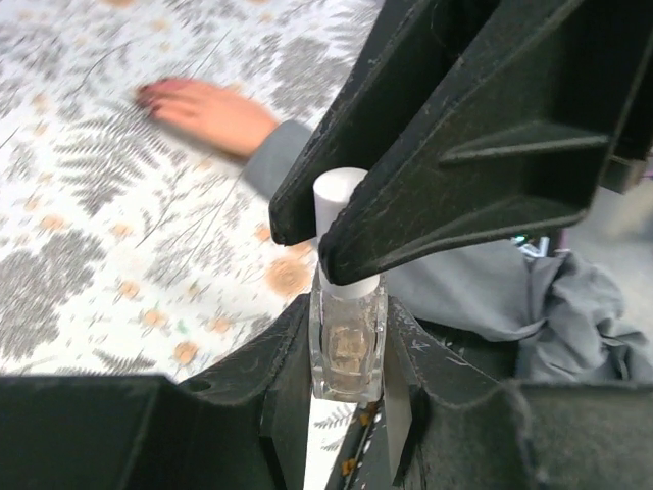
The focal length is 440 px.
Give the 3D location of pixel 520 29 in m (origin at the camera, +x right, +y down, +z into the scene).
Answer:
(0.039, -0.044, 0.086)

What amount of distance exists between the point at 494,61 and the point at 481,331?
359mm

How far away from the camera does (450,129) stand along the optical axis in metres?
0.092

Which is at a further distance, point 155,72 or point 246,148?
point 155,72

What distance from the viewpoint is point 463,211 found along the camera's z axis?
111mm

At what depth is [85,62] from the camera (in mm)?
507

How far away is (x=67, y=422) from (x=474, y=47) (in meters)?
0.093

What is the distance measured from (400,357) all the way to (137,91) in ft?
1.668

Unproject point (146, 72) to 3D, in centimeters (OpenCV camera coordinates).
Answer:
(-20.7, -19.8, 51.9)

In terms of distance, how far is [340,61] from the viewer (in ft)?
1.978

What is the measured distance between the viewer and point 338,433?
37.3 centimetres

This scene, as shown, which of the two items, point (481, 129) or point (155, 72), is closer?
point (481, 129)

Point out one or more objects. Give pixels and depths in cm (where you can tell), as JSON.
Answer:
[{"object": "small clear bottle", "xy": [348, 356]}, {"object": "nails", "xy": [152, 94], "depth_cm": 48.1}]

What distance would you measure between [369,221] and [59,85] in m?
0.518

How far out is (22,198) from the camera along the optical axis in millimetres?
417

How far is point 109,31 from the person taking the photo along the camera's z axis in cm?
53.8

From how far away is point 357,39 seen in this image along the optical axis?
2.080 ft

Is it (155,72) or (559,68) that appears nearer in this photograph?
(559,68)
